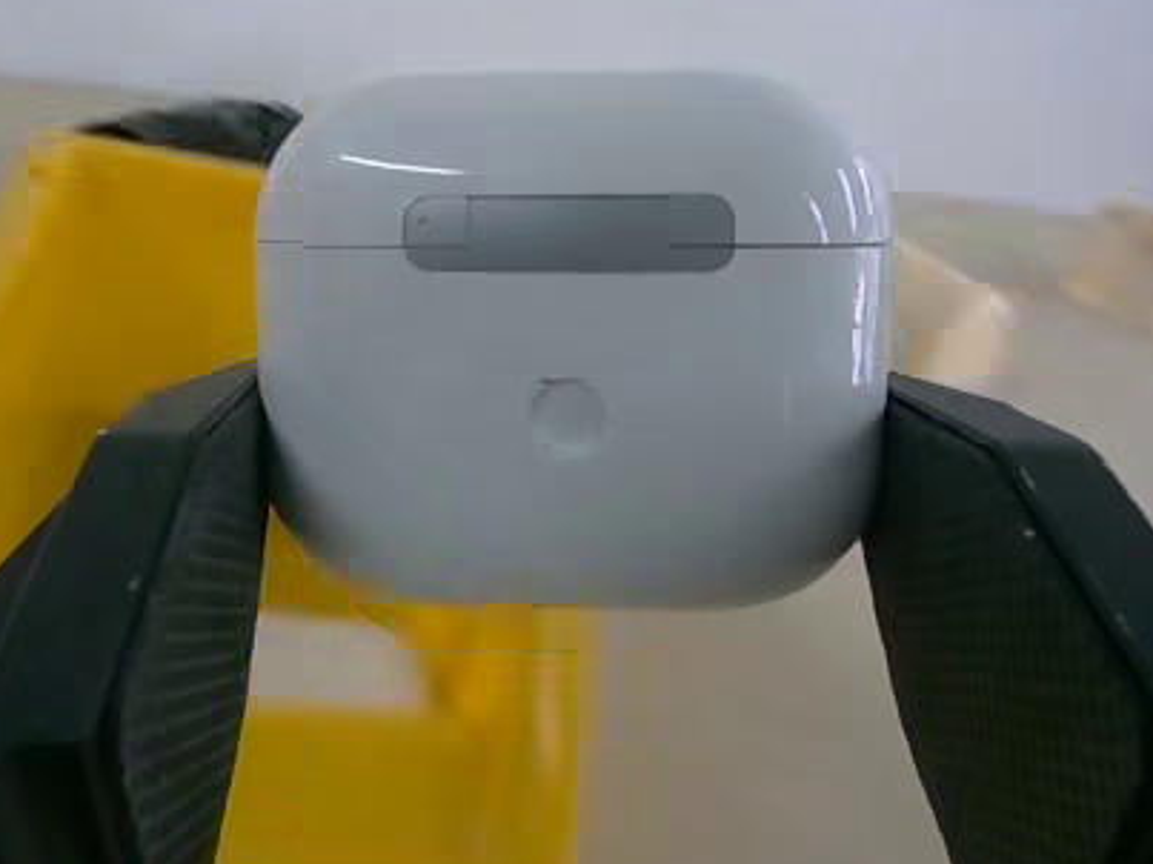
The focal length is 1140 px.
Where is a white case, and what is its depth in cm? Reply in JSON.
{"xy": [559, 384], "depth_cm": 8.9}
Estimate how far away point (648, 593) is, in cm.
9.1
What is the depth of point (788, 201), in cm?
8.6
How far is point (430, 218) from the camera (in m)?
0.089
